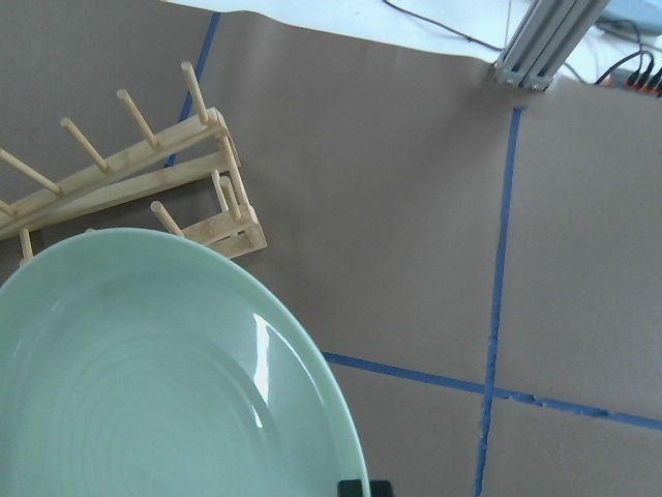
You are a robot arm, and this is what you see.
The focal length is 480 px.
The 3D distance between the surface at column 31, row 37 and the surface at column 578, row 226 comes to 71.6 cm.
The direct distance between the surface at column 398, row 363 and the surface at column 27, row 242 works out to 42.1 cm.
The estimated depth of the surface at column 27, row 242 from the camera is 51.9 cm.
